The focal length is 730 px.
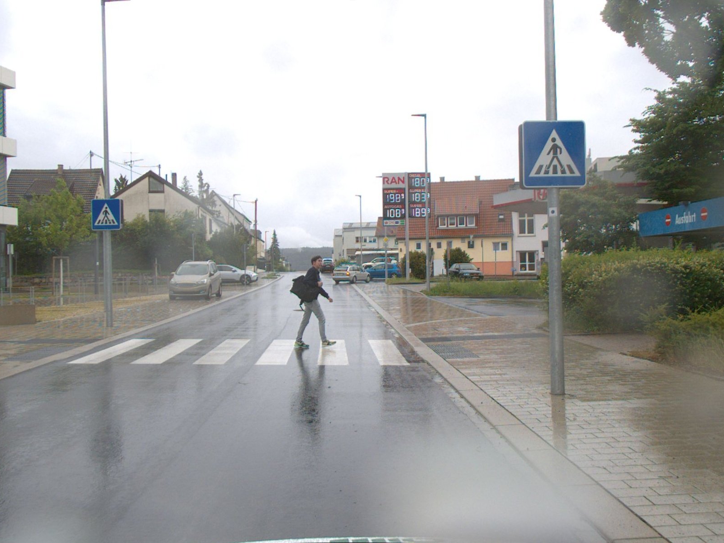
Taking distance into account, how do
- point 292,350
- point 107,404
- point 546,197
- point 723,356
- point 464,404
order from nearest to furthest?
point 464,404
point 723,356
point 292,350
point 107,404
point 546,197

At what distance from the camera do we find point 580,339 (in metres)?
14.2

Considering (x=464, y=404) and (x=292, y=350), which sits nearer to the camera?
(x=464, y=404)

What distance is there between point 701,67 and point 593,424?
4.02 meters

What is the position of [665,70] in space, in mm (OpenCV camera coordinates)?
(3407, -2150, 8258)

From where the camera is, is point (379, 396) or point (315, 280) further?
point (315, 280)

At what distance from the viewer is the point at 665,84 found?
826cm

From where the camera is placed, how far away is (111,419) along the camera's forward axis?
18392mm

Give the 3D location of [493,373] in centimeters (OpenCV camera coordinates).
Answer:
(185, 136, 1028)

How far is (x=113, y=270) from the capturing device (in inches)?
2465

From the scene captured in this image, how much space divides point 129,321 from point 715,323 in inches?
550

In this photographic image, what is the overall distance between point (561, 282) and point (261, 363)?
318 inches

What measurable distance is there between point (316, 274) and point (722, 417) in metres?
8.48

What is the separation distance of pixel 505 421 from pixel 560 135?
10.7 feet

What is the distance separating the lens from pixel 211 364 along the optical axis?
38.8 feet

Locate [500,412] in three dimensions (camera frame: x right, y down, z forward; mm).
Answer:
(1588, 1543, 8404)

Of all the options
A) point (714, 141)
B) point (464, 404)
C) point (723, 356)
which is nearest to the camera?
point (464, 404)

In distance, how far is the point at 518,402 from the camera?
822 cm

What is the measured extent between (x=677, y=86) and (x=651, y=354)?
14.7 feet

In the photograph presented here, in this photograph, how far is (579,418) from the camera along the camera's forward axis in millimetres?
7989

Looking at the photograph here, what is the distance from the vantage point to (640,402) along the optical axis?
26.2 feet

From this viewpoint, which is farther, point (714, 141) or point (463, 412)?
point (714, 141)

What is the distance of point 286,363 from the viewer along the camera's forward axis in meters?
11.7
